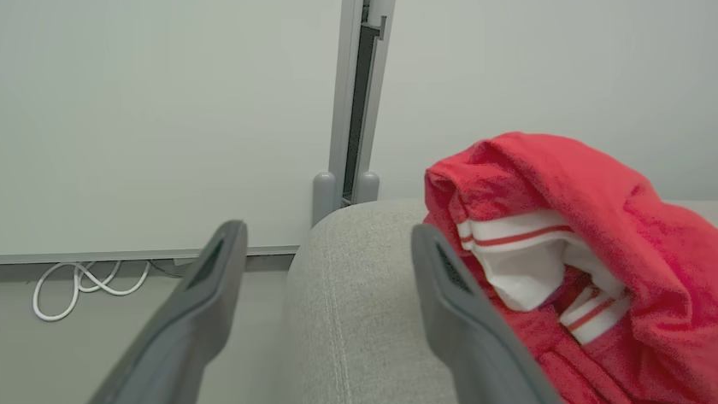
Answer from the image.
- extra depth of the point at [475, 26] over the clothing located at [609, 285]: 44 cm
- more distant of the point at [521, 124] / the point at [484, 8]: the point at [521, 124]
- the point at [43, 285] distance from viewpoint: 74 cm
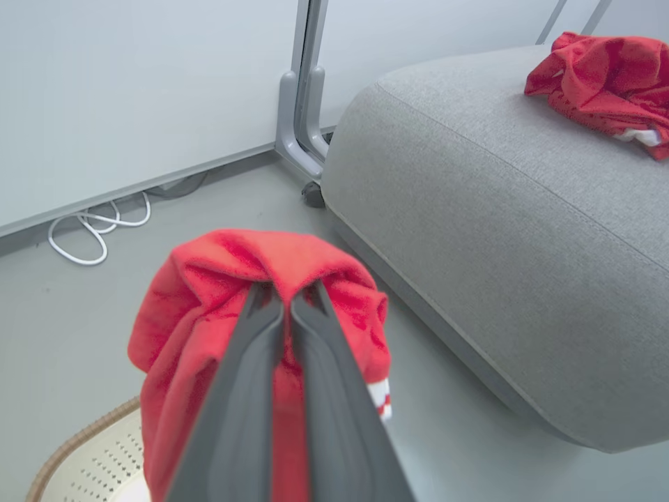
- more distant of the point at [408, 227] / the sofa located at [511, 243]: the point at [408, 227]
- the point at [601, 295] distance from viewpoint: 34 cm
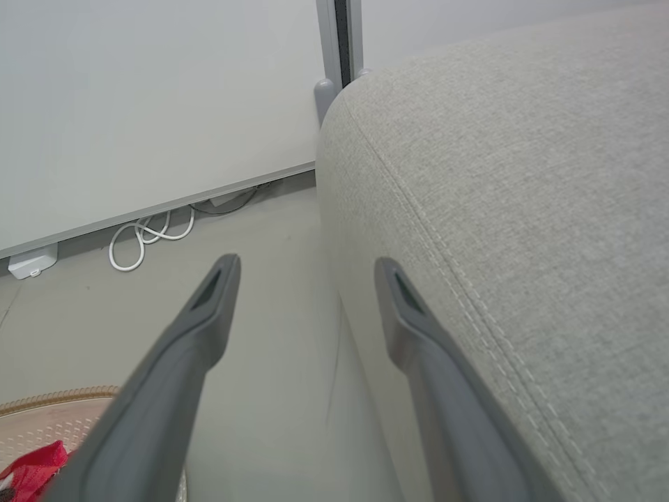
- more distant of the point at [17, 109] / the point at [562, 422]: the point at [17, 109]
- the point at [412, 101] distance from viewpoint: 28 cm
